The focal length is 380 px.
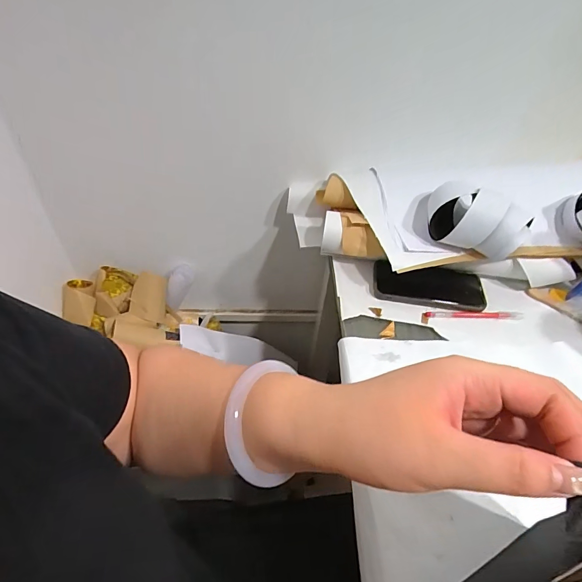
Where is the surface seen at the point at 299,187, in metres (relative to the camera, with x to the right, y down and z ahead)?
(0.015, -0.185, 0.684)

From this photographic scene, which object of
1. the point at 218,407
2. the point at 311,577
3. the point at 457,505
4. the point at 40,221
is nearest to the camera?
the point at 218,407

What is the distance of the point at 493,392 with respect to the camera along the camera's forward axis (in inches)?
7.40

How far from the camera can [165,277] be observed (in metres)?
0.849

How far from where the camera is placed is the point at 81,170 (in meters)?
0.614

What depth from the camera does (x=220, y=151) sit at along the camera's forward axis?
0.552 m

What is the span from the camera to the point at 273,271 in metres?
0.846

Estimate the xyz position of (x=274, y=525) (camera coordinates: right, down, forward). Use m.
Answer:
(-0.022, 0.311, 0.507)

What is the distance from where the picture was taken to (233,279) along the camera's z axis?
876 mm

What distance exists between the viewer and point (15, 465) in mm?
181

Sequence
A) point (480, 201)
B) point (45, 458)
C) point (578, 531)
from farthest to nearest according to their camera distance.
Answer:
1. point (480, 201)
2. point (45, 458)
3. point (578, 531)

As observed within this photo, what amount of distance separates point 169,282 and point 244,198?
0.275 metres

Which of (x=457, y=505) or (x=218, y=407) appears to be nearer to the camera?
(x=218, y=407)

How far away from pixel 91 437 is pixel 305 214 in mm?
560

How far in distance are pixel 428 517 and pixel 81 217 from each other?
2.388 ft

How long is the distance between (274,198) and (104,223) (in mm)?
332

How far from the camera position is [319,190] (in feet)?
2.254

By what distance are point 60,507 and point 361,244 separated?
0.480 meters

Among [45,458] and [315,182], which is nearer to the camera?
[45,458]

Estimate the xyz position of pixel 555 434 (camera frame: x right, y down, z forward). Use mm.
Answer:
(124, 67, 180)

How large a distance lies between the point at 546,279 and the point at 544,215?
0.106 meters

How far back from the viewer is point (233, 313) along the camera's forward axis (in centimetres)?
96.1
